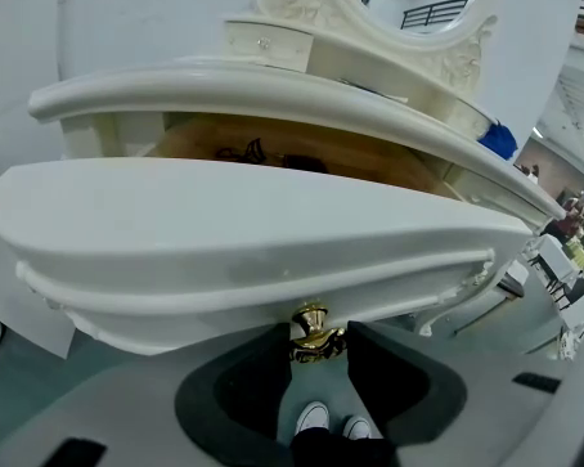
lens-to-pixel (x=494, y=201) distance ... 20.9 cm
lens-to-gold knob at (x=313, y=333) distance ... 9.1 cm
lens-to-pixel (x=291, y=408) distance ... 51.6 cm
